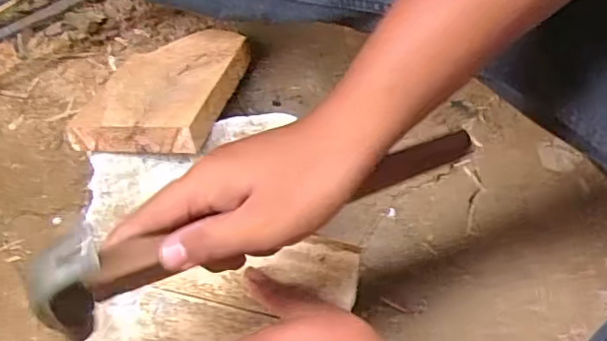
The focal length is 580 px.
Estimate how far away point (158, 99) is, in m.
0.55
